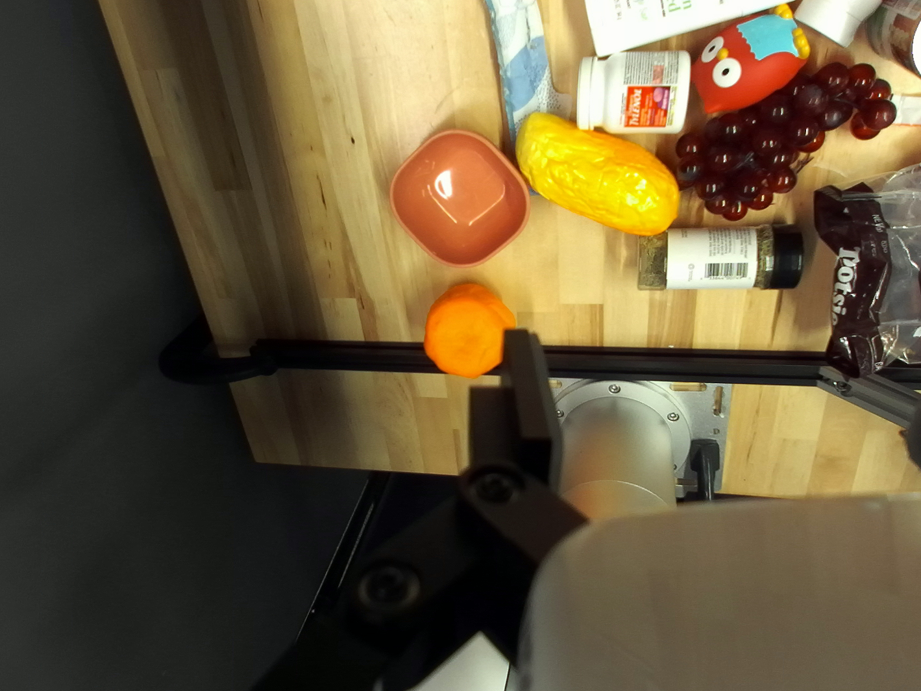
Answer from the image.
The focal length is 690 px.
(1) Edge to edge, how wide is the glossy coral rounded-square bowl at (x=457, y=186)? (Unit: cm)
Solution: About 9.2 cm
(2) Estimate depth: the spice jar at (x=746, y=256). (Unit: cm)
Solution: About 46.1 cm
(3) Before the grasp: does the spice jar at (x=746, y=256) fit within a 2 cm grip aperture? Yes or no?
Solution: No
(4) Tell me the distance from the viewpoint to the glossy coral rounded-square bowl at (x=457, y=186). (Unit: cm)
Solution: About 51.4 cm
